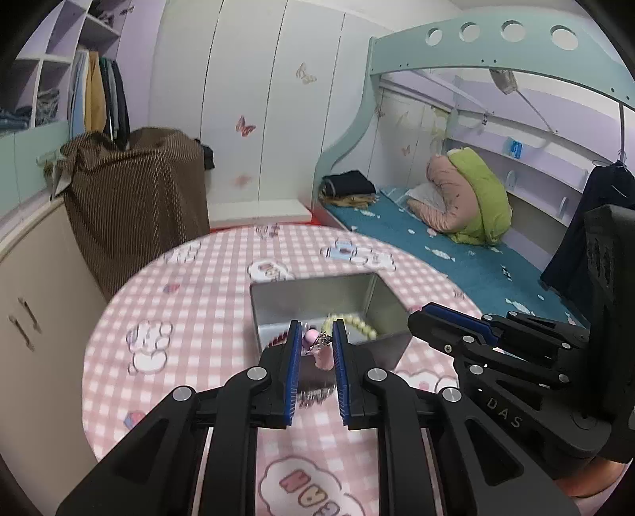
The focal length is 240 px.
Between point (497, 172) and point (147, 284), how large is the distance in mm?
1966

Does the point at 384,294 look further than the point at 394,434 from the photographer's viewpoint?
Yes

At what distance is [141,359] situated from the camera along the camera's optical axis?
7.99 inches

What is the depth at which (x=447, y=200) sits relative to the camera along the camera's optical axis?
1327mm

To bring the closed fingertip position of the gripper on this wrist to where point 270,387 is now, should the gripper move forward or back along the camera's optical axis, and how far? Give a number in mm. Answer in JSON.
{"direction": "back", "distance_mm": 55}

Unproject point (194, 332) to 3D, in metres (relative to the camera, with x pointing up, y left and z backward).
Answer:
(-0.077, 0.147, -0.253)

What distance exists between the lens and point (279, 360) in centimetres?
9.0

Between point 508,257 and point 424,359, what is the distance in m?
1.474

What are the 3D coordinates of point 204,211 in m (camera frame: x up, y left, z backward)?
(0.263, 0.561, -1.080)

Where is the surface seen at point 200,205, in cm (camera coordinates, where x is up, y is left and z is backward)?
(27.9, 55.2, -102.1)

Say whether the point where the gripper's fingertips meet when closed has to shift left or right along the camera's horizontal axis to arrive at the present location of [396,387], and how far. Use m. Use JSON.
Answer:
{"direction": "right", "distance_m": 0.025}

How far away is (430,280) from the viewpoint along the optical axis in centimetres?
40.3

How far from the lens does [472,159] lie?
124.9 cm

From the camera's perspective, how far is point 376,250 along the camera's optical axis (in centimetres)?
47.2

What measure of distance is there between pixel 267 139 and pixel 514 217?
5.796ft

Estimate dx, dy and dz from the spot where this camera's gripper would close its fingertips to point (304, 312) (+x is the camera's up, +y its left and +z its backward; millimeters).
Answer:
(-19, 17, -148)

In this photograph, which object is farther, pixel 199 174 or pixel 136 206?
pixel 199 174

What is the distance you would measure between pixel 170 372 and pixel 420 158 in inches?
84.05

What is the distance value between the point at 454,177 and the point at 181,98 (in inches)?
67.78

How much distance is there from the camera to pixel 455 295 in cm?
37.2

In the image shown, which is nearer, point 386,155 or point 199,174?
point 199,174

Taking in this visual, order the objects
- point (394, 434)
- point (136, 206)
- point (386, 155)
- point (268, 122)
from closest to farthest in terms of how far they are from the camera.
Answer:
point (394, 434)
point (136, 206)
point (268, 122)
point (386, 155)

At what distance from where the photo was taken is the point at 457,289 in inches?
15.20

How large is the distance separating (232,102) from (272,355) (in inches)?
61.32

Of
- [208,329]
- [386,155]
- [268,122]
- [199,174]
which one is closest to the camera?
[208,329]

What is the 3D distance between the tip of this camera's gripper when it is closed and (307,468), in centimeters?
12.9

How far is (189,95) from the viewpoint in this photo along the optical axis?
1030 mm
